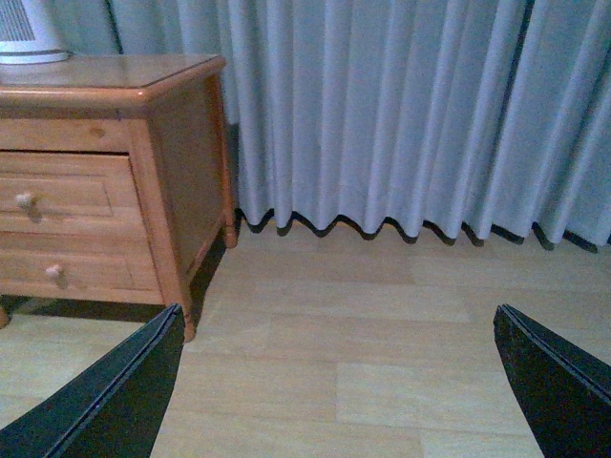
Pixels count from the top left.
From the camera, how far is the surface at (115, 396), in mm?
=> 70mm.
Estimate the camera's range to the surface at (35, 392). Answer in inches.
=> 26.2in.
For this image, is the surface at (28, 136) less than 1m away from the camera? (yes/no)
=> Yes.
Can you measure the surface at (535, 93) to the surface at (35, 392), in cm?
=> 118.5cm.
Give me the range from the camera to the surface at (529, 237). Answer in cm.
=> 111.6cm.
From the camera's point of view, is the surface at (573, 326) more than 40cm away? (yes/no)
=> Yes.
